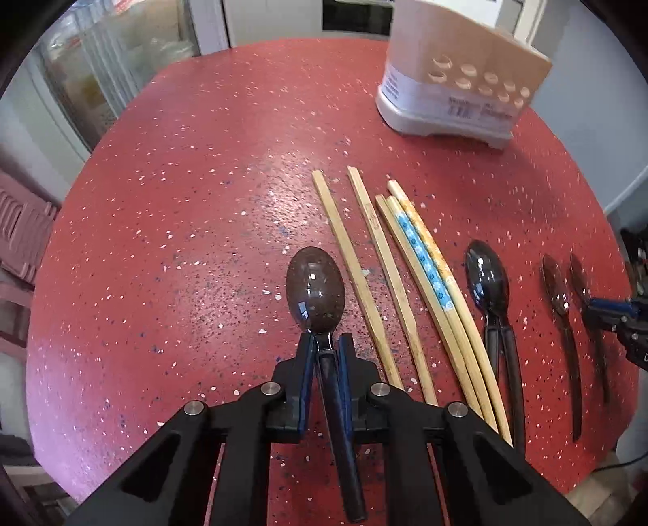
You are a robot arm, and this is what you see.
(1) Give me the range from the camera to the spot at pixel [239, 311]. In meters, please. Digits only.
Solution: 0.152
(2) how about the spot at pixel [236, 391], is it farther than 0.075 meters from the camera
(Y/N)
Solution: Y.
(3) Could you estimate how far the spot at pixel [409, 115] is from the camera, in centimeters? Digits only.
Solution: 20.1
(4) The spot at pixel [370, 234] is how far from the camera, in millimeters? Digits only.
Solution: 172
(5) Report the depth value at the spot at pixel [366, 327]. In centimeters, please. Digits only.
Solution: 14.7
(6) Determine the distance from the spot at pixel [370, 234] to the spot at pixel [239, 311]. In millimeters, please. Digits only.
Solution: 103
